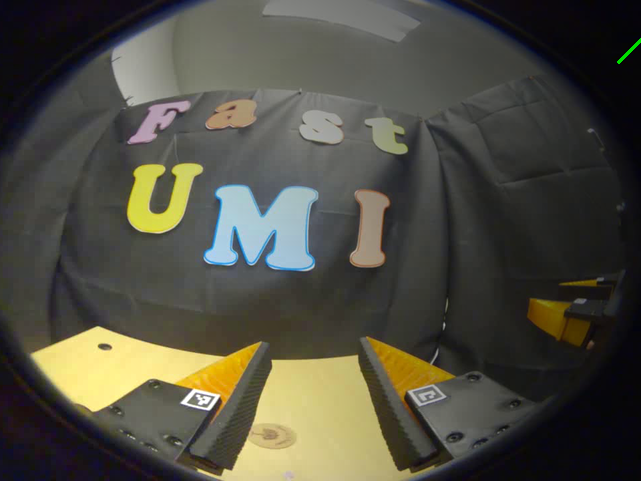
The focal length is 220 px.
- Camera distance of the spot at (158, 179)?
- 28 inches
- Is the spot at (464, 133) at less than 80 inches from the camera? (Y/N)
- Y
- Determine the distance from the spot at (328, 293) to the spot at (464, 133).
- 46 inches
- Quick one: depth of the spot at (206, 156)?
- 31 inches
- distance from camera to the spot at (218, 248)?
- 28 inches
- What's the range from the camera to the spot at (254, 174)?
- 32 inches
